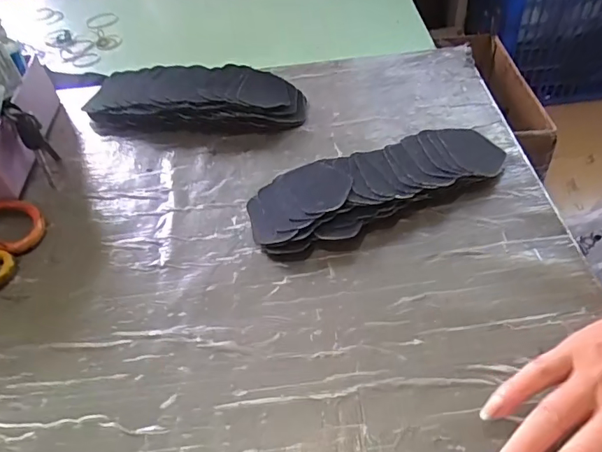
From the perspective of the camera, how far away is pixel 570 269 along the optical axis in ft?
1.14

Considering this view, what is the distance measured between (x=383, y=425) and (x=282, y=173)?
0.746 ft

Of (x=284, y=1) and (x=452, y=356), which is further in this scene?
(x=284, y=1)

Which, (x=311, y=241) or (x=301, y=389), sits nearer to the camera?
(x=301, y=389)

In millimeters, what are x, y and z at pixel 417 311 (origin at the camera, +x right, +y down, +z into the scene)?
(82, 59, 341)

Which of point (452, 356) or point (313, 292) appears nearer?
point (452, 356)

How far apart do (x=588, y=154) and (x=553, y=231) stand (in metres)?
1.56

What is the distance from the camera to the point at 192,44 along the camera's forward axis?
3.600ft

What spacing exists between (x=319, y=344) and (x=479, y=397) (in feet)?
0.35

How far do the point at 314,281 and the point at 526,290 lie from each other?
0.15m

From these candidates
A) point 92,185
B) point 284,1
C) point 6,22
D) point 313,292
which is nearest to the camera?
point 313,292

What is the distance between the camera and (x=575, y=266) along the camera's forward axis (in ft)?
1.14

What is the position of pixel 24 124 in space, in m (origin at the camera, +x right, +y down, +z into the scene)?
(-0.241, -0.088, 0.436)

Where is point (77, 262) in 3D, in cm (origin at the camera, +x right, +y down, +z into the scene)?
(-17.9, 2.9, 40.0)

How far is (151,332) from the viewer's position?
35.2 cm

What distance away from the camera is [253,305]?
360mm

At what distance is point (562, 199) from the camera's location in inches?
62.59

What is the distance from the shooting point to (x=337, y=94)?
0.52 meters

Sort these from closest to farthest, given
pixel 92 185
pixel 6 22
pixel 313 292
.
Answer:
pixel 313 292 < pixel 92 185 < pixel 6 22

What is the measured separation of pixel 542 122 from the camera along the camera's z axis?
718 mm

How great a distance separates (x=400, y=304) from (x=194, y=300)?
5.94 inches

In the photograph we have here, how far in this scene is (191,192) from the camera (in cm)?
44.0

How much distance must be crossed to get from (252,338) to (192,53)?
94.7 centimetres
